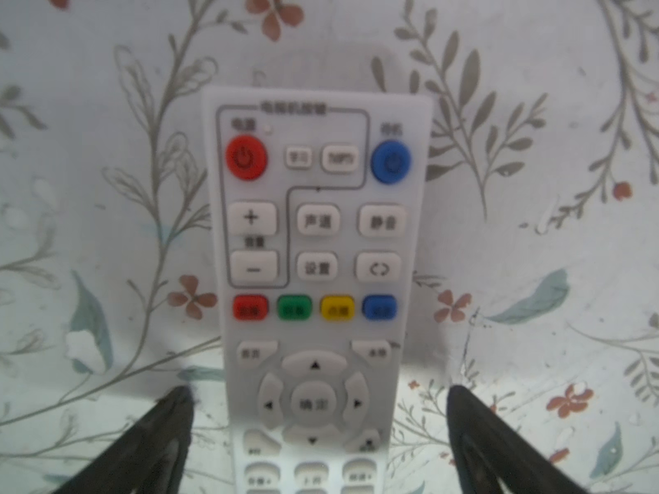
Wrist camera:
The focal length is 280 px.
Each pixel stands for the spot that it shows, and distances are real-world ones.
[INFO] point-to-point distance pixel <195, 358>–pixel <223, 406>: 2.2 centimetres
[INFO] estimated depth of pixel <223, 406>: 10.0 centimetres
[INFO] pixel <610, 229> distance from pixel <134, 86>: 14.0 centimetres
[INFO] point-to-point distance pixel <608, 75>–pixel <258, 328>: 11.0 centimetres
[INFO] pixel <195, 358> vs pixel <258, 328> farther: pixel <195, 358>
